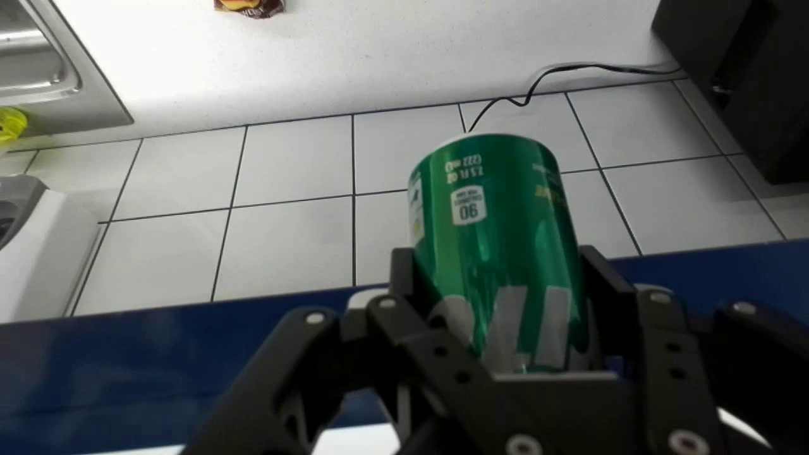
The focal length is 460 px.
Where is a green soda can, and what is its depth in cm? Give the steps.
Position in the image: (493, 236)
Opposite edges: (419, 274), (576, 242)
Span in the image = sqrt((576 - 419)^2 + (274 - 242)^2) = 160 px
Actual span: about 4.9 cm
Depth = focal length * actual span / span in the image = 460 * 4.9 / 160 = 14.1 cm
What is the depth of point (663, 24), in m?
0.75
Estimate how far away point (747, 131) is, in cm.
59.8
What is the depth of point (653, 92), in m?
0.85
